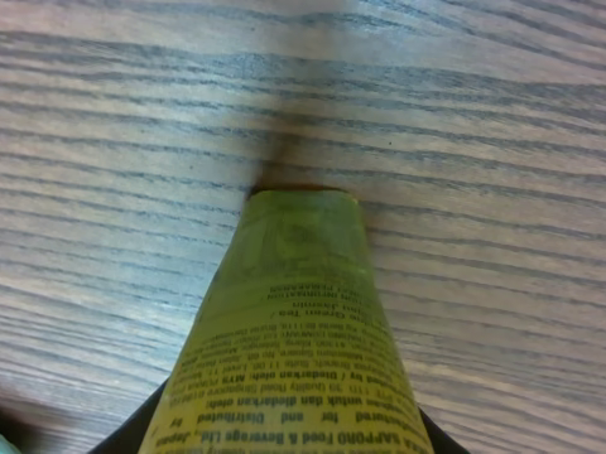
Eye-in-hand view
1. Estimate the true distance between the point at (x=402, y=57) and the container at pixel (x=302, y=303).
about 8.6 cm
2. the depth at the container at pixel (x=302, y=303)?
about 7.7 cm
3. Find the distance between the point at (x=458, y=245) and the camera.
about 15.2 cm
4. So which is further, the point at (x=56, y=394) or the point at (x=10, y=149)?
the point at (x=56, y=394)
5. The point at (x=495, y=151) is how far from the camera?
about 13.7 cm
